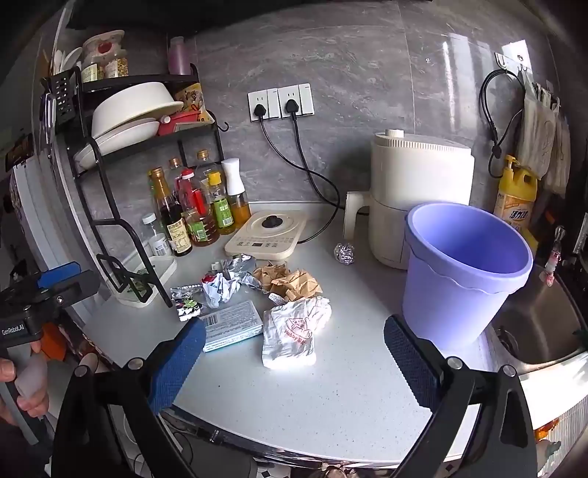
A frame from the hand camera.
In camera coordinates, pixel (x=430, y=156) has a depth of 28.1 cm.
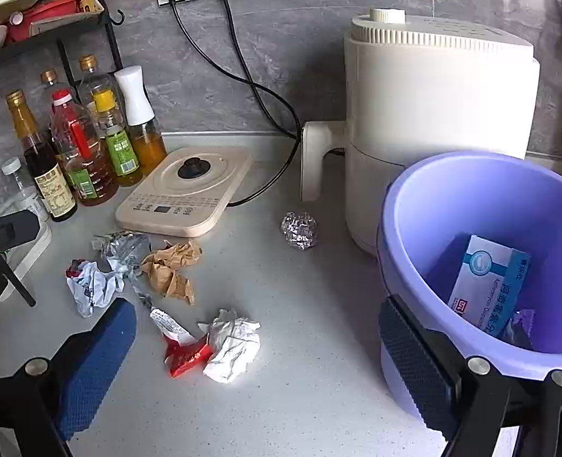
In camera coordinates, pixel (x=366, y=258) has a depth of 38.6 cm.
